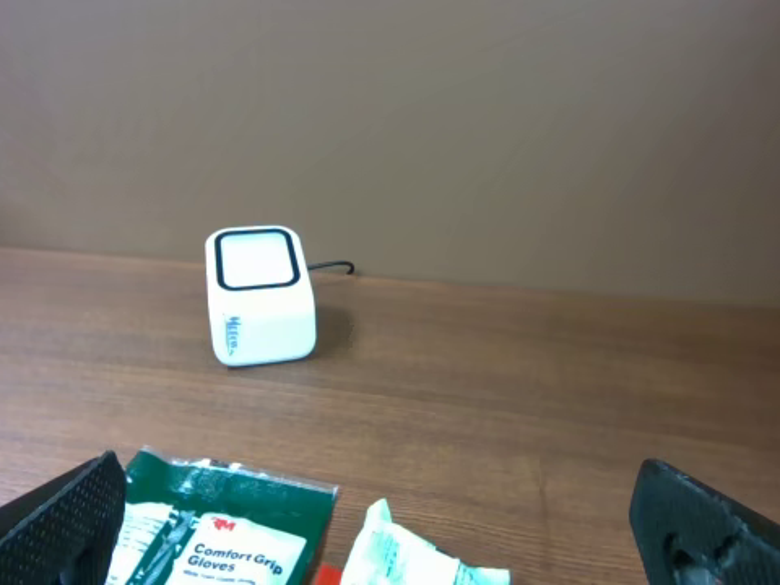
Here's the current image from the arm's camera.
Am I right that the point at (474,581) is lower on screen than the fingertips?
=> yes
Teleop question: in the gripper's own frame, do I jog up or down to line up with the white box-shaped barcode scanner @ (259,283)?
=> down
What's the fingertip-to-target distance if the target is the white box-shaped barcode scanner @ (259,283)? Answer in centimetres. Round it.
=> about 38 centimetres
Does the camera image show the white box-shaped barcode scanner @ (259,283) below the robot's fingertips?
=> no
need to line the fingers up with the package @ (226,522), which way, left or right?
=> left
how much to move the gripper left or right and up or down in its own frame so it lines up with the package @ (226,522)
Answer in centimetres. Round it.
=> left by 9 centimetres; down by 17 centimetres
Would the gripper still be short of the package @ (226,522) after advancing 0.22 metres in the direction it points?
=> no
